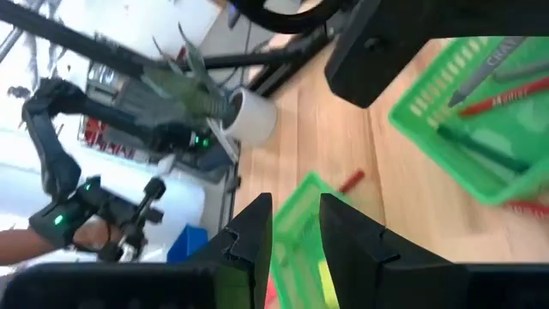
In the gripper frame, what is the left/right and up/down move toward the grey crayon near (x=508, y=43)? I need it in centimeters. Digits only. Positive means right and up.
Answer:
(17.5, 6.3)
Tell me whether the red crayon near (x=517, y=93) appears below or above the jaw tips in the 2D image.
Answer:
above
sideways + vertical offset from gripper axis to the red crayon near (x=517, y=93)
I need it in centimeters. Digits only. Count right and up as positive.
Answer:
(18.0, 2.6)
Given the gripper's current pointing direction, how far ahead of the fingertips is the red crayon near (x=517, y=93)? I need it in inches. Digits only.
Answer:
4.8
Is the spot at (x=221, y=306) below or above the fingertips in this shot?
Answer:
below
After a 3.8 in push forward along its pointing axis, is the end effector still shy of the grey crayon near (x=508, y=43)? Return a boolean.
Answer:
true
